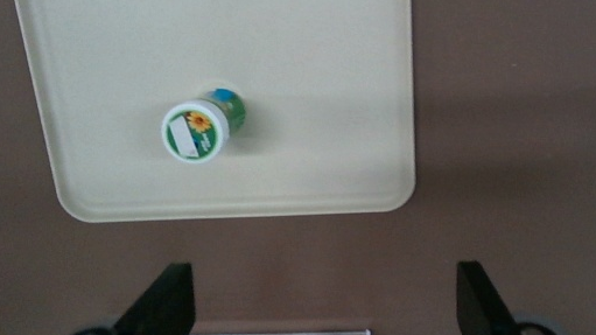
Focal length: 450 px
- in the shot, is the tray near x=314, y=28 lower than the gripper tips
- No.
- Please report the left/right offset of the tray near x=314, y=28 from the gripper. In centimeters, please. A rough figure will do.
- Something like 3 centimeters left.
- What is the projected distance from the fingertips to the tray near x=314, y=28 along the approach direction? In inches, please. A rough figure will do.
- 12 inches ahead.
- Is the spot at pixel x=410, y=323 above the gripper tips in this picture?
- No.
